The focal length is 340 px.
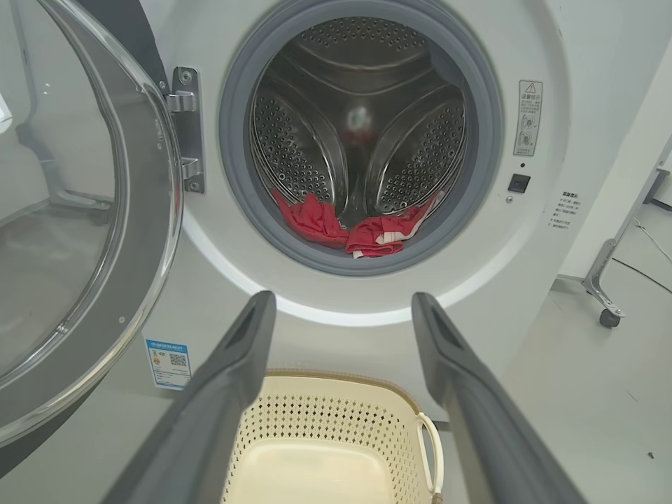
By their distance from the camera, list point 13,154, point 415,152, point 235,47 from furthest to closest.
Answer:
point 415,152 → point 235,47 → point 13,154

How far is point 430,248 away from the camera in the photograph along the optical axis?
0.45 metres

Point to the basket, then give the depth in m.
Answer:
[321, 419], 0.534 m

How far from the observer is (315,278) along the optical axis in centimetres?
48.3

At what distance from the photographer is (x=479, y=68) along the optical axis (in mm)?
362

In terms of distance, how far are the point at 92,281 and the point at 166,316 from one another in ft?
0.72

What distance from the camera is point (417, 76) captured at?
2.152 ft

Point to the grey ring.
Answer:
[238,176]

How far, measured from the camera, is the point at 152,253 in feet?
1.02

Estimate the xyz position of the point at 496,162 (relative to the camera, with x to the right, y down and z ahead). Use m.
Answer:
(0.184, -0.102, 0.395)

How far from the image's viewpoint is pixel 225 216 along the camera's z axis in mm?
448

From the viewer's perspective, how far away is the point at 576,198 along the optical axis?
392mm

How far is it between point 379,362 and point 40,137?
1.560ft

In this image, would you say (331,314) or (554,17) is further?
(331,314)

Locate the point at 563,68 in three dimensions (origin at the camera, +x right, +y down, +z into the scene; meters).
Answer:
(0.229, -0.185, 0.343)

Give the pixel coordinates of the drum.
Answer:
(356, 105)

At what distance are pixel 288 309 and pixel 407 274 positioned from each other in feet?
0.57

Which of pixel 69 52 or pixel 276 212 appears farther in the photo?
pixel 276 212

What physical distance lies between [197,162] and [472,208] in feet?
1.10

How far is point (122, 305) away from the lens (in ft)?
0.99
